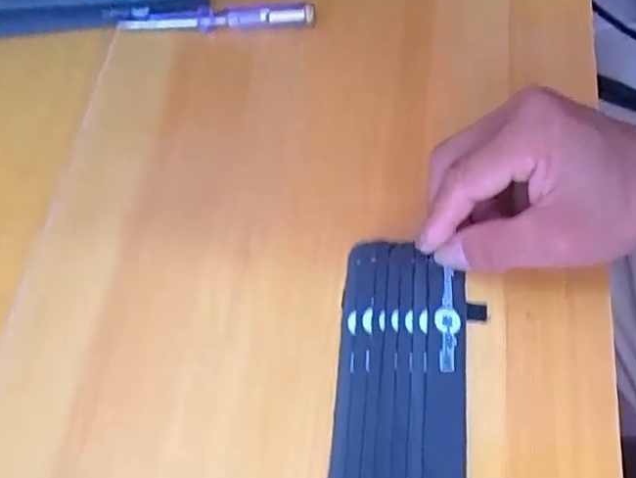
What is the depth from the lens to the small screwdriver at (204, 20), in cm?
37.5
